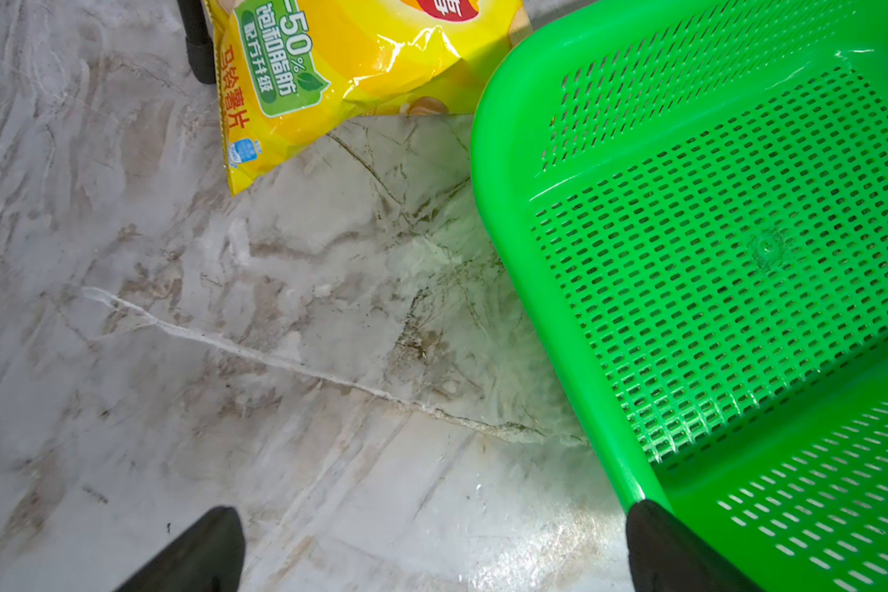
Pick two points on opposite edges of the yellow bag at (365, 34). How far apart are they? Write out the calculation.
Physical span ≈ 16.6 cm
Opposite edges: (214, 60), (523, 7)
Apparent span = sqrt((523 - 214)^2 + (60 - 7)^2) = 314 px
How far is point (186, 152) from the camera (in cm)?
26.0
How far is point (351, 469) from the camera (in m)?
0.231
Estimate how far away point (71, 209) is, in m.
0.251
